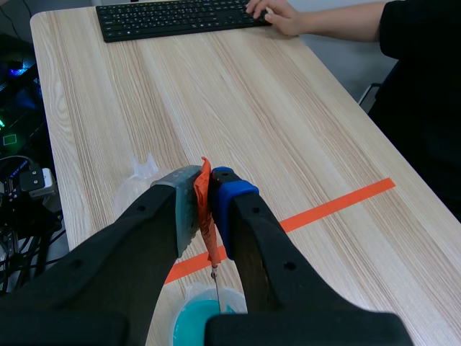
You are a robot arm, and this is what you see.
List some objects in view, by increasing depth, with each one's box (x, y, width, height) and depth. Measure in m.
- orange tape strip: [165, 178, 230, 105]; 0.388 m
- clear plastic bag: [114, 153, 58, 65]; 0.430 m
- black keyboard: [96, 0, 173, 43]; 0.625 m

